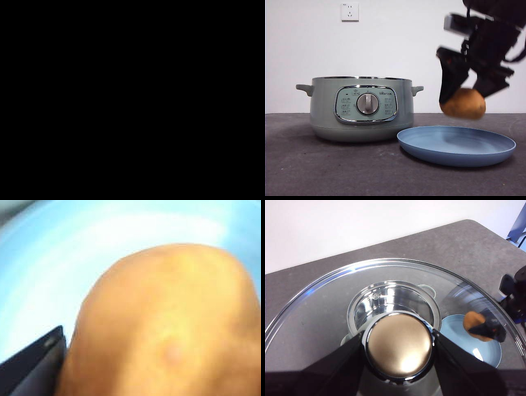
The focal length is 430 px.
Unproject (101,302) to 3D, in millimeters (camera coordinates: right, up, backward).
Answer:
(-7, -1, -104)

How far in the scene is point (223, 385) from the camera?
91 millimetres

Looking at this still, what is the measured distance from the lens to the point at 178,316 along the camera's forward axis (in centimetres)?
9.3

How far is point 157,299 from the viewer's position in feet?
0.32

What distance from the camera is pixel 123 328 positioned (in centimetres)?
9.5

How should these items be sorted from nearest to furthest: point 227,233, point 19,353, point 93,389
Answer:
point 93,389, point 19,353, point 227,233

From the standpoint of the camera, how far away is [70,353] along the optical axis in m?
0.11

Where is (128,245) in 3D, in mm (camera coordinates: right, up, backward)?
(-1, 28, -226)

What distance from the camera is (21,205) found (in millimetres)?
216

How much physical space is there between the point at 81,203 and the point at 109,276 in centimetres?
11.7

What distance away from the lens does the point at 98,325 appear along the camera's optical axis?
3.92 inches

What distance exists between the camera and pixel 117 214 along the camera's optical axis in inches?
8.74

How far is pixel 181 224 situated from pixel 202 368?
0.462 ft

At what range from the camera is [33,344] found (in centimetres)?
11.8

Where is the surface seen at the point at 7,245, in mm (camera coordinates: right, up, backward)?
(-62, 27, -221)

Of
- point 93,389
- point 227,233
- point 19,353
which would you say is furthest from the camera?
point 227,233

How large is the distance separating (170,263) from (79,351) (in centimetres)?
3.0

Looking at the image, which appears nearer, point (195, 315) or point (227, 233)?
point (195, 315)

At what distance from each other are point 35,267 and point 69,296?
2.3cm

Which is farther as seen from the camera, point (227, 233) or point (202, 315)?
point (227, 233)

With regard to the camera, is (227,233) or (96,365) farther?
(227,233)

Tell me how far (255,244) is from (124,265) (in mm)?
121

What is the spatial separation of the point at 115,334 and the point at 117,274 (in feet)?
0.06
